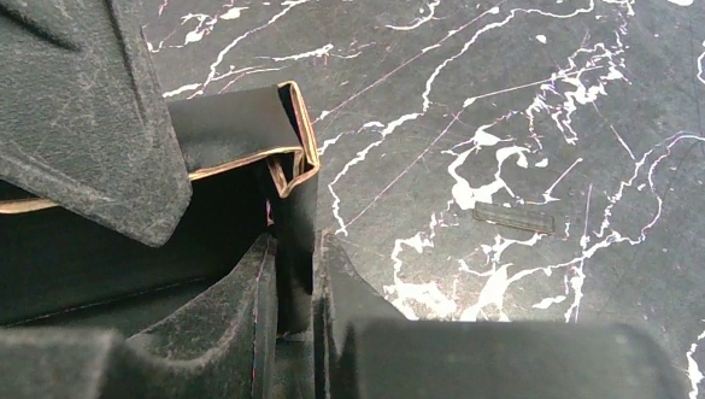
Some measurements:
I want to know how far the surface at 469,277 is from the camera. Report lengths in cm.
I'd say 18.2 cm.
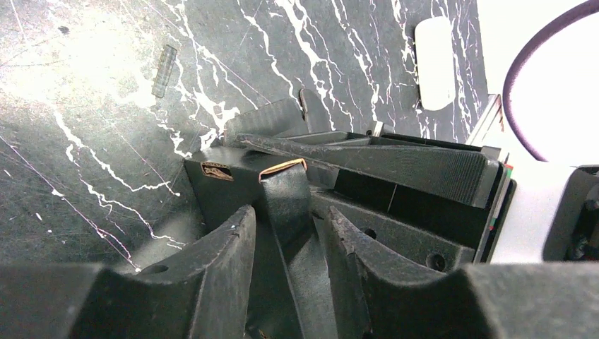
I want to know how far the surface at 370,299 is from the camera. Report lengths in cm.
I'd say 6.3 cm.
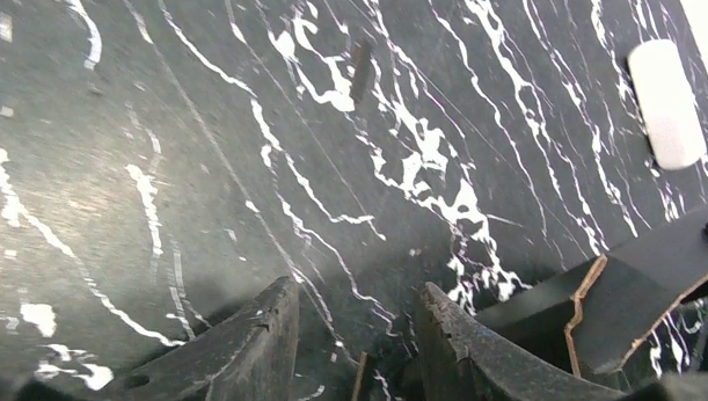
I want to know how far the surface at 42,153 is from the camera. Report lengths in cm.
I'd say 13.6 cm.
